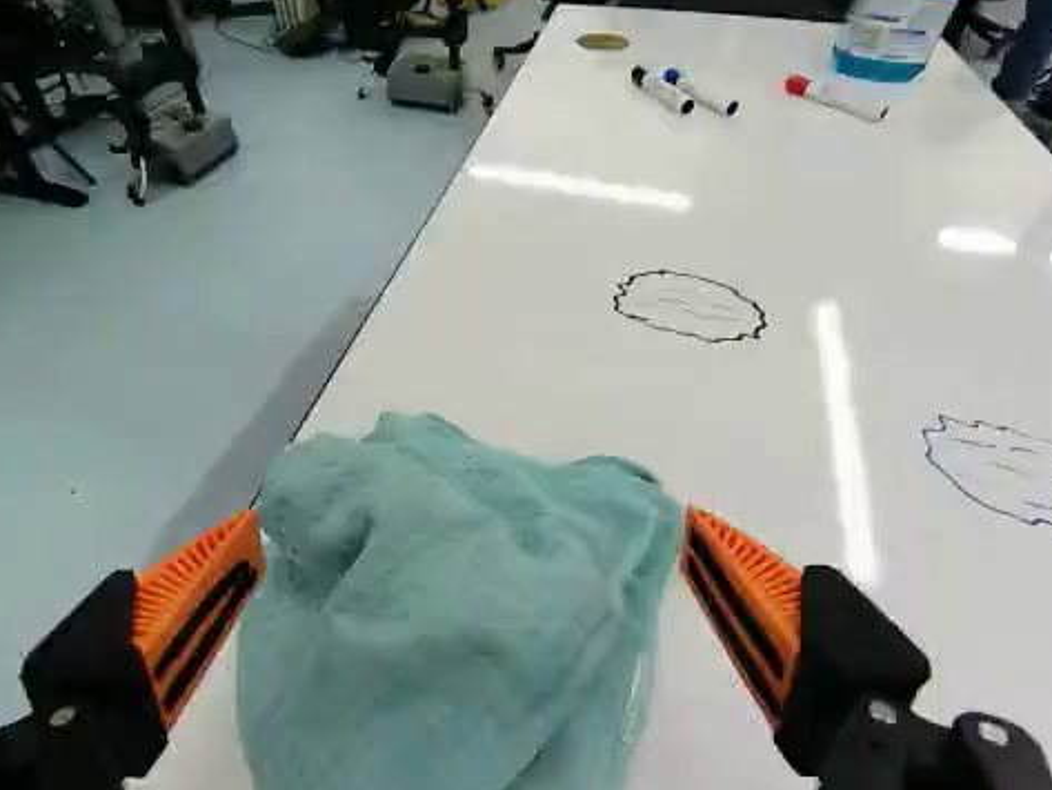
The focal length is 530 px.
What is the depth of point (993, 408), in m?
0.318
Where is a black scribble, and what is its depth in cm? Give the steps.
Pixel: (688, 308)
Endpoints: (616, 286), (769, 326)
Size in pixels = √((769 - 616)² + (326 - 286)²) = 158 px
True size ≈ 10.8 cm
Depth = focal length · true size / size in pixels = 530 · 10.8 / 158 = 36.2 cm
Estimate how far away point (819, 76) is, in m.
0.686
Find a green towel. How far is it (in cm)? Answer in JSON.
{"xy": [439, 677], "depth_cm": 16.1}
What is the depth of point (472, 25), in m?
3.370
